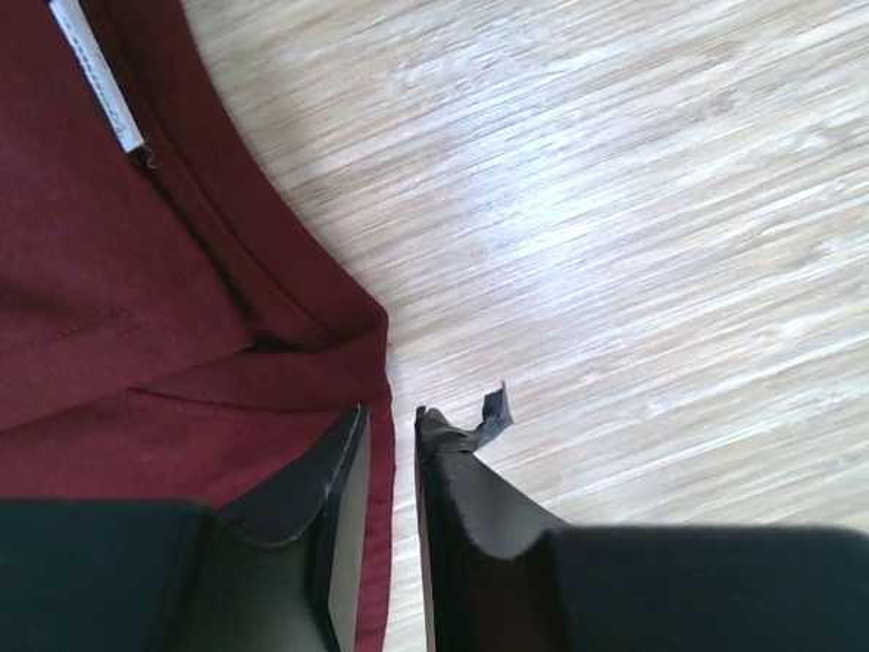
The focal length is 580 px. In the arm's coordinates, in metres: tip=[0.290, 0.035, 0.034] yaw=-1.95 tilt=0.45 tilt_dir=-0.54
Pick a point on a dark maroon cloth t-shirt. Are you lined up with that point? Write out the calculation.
Dark maroon cloth t-shirt: pixel (149, 337)
Spot straight below the gripper: (386, 389)
Error right in the image ≈ -0.062 m
Error up in the image ≈ 0.020 m
Image right, in the arm's axes = (cos(yaw), sin(yaw)) = (cos(-1.95), sin(-1.95)) = (-0.370, -0.929)
Image up, in the arm's axes = (-sin(yaw), cos(yaw)) = (0.929, -0.370)
Move = error right · image right + error up · image up = -0.062 · (-0.370, -0.929) + 0.020 · (0.929, -0.370) = (0.042, 0.050) m
Goal = tip + move = (0.290, 0.035) + (0.042, 0.050) = (0.332, 0.085) m
Distance to move = √(0.042² + 0.050²) = 0.065 m
Lined up (within 0.02 m)? 0.065 ≥ 0.02, so no
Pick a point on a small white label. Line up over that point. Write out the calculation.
Small white label: pixel (93, 65)
Spot straight below the gripper: (386, 389)
Error right in the image ≈ -0.064 m
Error up in the image ≈ 0.083 m
Image right, in the arm's axes = (cos(yaw), sin(yaw)) = (cos(-1.95), sin(-1.95)) = (-0.370, -0.929)
Image up, in the arm's axes = (-sin(yaw), cos(yaw)) = (0.929, -0.370)
Move = error right · image right + error up · image up = -0.064 · (-0.370, -0.929) + 0.083 · (0.929, -0.370) = (0.101, 0.029) m
Goal = tip + move = (0.290, 0.035) + (0.101, 0.029) = (0.391, 0.064) m
Distance to move = √(0.101² + 0.029²) = 0.105 m
Already lined up (within 0.02 m)? 0.105 ≥ 0.02, so no
